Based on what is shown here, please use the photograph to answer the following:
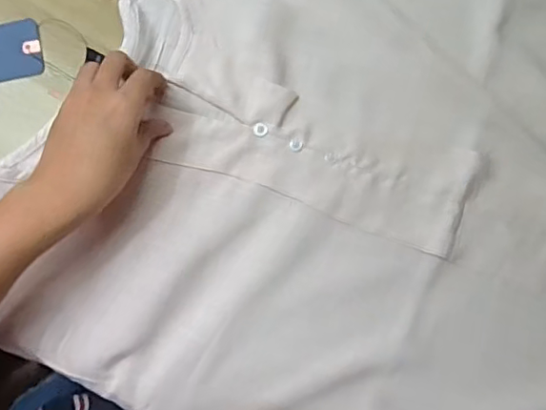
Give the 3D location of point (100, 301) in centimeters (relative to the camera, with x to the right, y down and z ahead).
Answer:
(-11.9, 6.4, 39.9)

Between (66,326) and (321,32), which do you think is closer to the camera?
(66,326)

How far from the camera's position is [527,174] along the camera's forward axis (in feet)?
1.468

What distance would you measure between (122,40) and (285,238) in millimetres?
196

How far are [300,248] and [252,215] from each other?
0.135ft

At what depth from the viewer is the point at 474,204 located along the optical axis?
44.1cm

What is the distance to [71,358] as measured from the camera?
39.0 cm

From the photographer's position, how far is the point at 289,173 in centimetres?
42.7

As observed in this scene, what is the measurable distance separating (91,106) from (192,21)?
12.8cm

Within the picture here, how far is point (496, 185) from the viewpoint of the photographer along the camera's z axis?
445 millimetres

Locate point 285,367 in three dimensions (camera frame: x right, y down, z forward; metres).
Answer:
(0.006, 0.106, 0.409)

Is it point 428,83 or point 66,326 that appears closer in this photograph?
point 66,326

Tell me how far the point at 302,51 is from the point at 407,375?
24.1cm

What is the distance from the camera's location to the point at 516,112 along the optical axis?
0.451m

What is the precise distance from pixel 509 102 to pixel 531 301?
0.482 ft

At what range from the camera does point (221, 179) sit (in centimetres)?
42.1

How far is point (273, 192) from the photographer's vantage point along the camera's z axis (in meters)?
0.424

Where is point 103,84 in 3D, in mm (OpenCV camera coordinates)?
(-112, -80, 363)

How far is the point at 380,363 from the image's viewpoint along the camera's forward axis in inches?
16.24

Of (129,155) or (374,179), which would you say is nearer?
(129,155)

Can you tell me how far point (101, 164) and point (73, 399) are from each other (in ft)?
0.585
